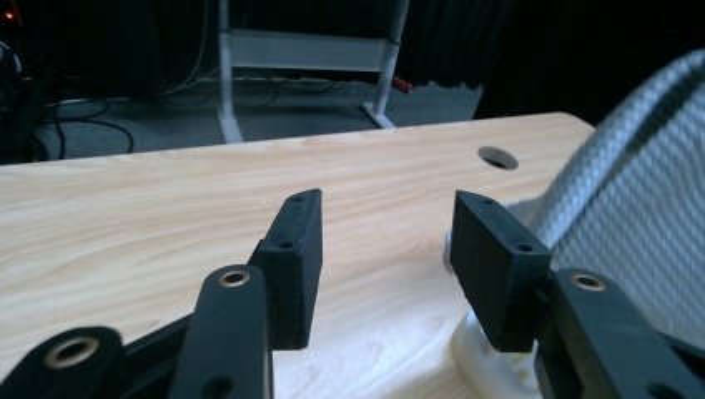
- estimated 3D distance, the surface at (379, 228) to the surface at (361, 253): 0.03 m
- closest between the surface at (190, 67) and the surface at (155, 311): the surface at (155, 311)
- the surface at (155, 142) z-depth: 1.37 m
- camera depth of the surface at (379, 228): 0.30 m
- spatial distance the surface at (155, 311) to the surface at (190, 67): 1.74 m
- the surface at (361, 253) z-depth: 0.28 m
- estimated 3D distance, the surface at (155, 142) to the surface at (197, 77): 0.51 m
